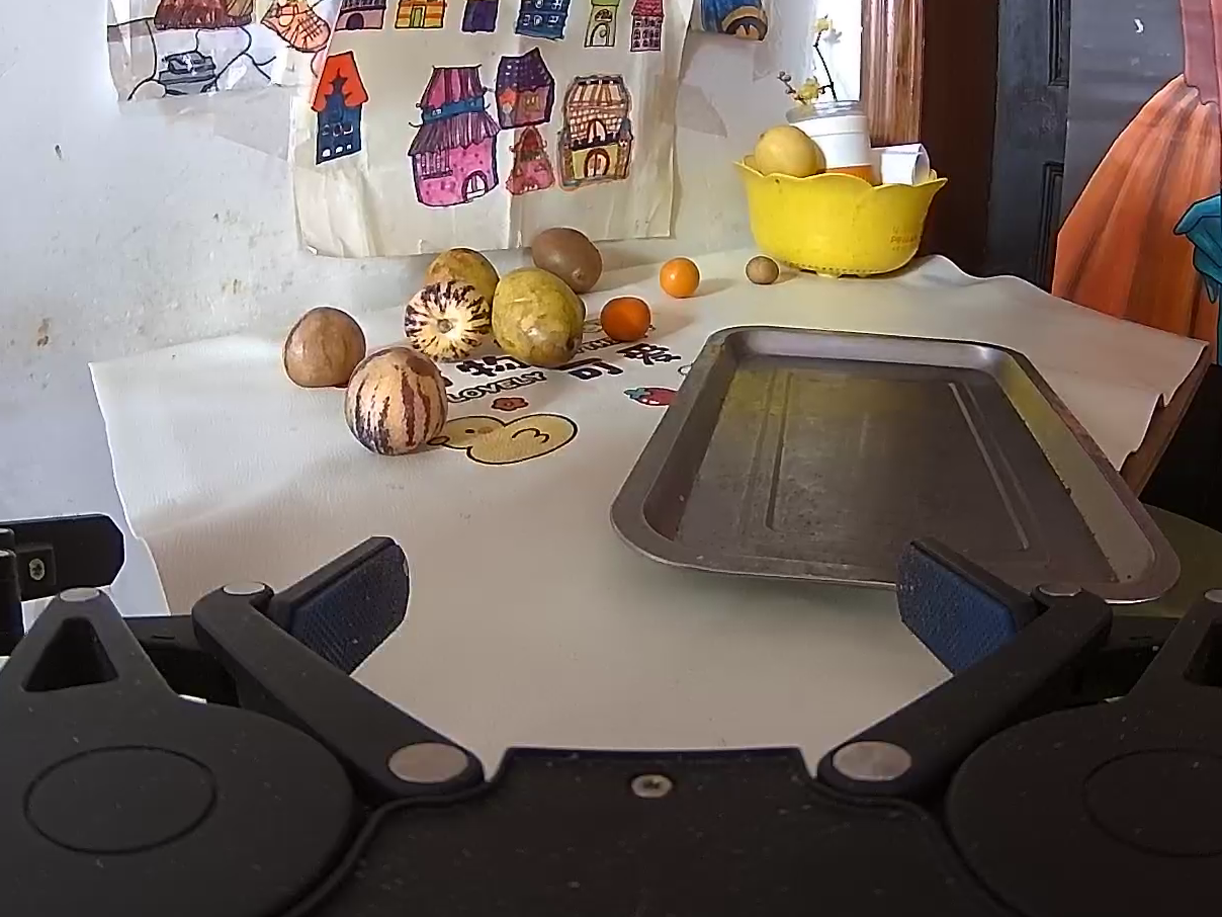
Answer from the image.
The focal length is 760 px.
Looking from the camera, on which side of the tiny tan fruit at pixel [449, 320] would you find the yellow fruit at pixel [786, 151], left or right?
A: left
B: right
B: right
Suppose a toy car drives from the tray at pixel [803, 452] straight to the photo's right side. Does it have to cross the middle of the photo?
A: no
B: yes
A: no
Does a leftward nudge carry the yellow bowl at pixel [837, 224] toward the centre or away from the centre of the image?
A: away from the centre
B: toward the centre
B: toward the centre
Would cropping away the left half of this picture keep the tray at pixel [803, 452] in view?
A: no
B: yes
B: yes
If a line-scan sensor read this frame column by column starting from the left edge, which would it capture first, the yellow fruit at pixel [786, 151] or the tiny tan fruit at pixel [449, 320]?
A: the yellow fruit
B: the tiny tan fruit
B: the tiny tan fruit
